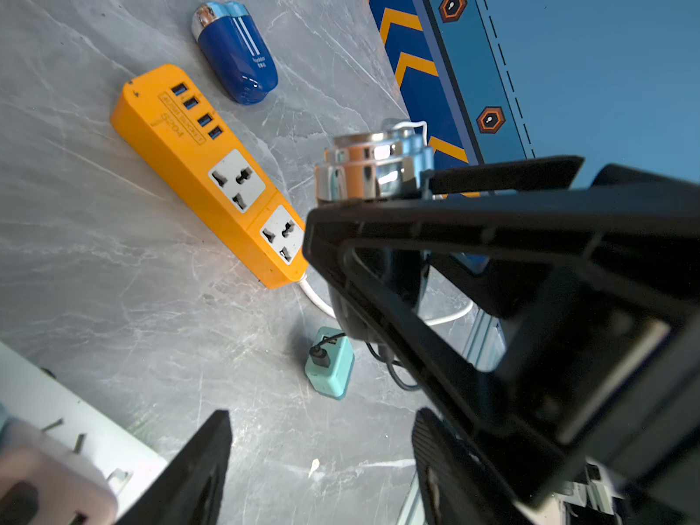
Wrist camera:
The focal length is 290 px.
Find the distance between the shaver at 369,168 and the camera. About 0.084 meters
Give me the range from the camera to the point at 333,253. About 0.086 meters
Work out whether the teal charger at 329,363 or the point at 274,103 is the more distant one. The point at 274,103
